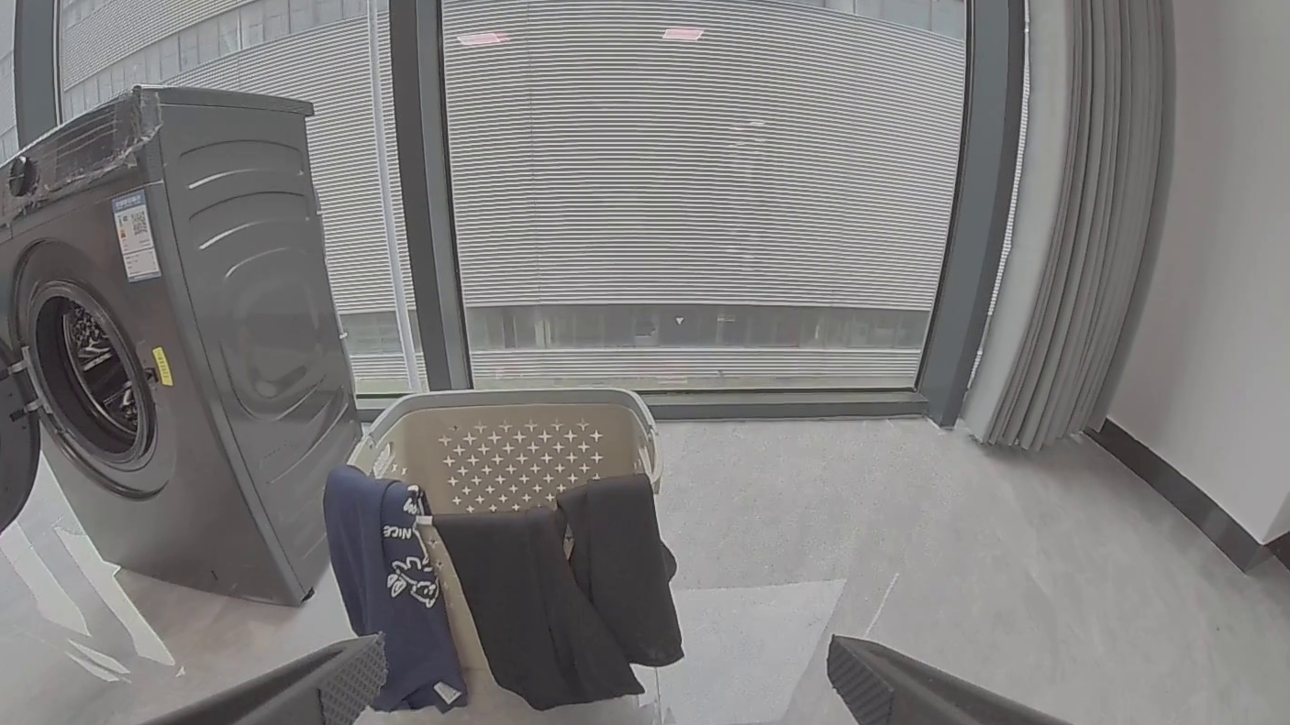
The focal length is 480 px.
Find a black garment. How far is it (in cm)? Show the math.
Location: (620, 562)
Edges: (579, 588), (670, 560)
Size in pixels = sqrt((670 - 579)**2 + (588 - 560)**2) = 95 px
True size ~ 10.4 cm
Depth = focal length * true size / size in pixels = 480 * 10.4 / 95 = 52.5 cm
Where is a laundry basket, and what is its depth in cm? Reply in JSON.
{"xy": [510, 449], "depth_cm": 75.3}
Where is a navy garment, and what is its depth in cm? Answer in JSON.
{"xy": [382, 566], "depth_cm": 47.7}
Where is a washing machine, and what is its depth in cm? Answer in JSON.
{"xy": [161, 352], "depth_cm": 49.9}
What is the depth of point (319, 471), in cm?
81.7
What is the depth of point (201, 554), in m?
0.677
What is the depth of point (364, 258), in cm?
119.5
